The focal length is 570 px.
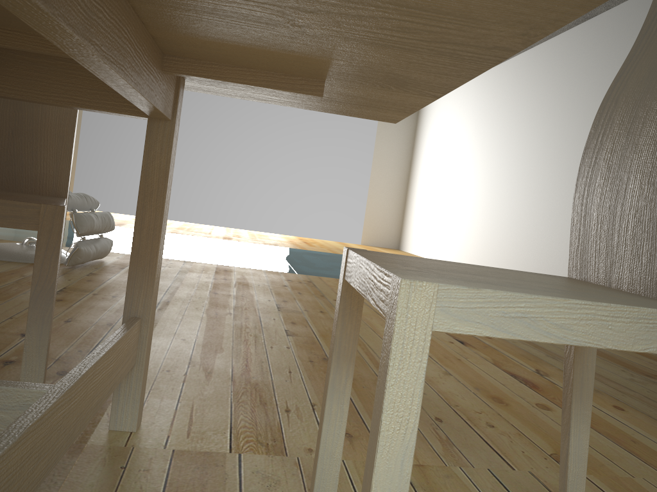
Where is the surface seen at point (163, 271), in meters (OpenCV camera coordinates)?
(-0.98, 0.25, 3.40)

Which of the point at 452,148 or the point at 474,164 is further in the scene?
the point at 452,148

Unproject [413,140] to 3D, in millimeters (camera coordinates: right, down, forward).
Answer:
(1416, -1473, 9470)

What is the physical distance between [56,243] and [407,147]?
8.73 meters

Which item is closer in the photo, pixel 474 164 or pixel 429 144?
pixel 474 164

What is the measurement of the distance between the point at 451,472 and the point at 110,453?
0.67m

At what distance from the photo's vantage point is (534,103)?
5700mm

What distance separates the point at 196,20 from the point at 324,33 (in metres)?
0.17

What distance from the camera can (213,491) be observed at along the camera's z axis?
957mm

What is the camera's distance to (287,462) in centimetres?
110

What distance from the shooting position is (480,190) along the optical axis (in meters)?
6.66

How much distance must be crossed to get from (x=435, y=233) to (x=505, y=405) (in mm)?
6370

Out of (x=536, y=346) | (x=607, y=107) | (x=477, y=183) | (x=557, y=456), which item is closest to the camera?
(x=607, y=107)

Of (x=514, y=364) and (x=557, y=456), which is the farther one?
(x=514, y=364)

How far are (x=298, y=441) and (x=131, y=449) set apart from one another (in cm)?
34

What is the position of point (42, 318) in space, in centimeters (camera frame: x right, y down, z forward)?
(-52, 16, 104)

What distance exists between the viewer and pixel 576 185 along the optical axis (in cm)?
98

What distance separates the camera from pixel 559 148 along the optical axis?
5.14m

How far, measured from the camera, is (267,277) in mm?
3777

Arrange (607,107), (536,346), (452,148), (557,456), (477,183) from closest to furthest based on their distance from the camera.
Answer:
(607,107) < (557,456) < (536,346) < (477,183) < (452,148)

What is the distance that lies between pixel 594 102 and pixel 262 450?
453 cm

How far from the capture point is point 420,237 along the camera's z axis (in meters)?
8.53

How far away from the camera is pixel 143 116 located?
1120mm
